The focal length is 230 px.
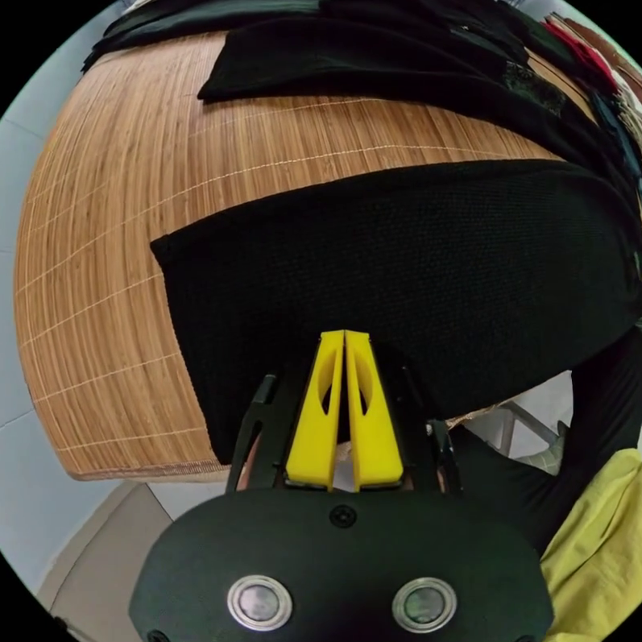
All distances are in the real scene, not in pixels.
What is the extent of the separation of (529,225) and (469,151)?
143 mm

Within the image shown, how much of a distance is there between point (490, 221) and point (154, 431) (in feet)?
1.674

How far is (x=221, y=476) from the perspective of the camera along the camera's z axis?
24.3 centimetres

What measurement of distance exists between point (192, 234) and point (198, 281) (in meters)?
0.052

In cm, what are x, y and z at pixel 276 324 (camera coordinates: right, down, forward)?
(-4.4, 0.3, 22.2)

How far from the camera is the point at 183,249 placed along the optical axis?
8.63 inches

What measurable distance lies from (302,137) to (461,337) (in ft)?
1.003

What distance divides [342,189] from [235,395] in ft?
0.792

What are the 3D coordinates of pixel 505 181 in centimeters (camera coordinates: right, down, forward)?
(24.5, -20.0, 21.4)

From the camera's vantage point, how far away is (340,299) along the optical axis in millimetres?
221

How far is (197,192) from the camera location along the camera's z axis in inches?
9.05

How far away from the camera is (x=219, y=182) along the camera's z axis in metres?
0.230

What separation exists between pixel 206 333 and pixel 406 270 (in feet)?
0.719

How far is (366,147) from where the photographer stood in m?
0.232

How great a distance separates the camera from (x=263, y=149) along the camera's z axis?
0.230 meters

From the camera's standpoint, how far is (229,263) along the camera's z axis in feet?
0.722

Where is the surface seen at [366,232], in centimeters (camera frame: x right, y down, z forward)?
(4.4, -9.0, 21.8)

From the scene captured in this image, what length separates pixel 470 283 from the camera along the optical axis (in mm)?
221
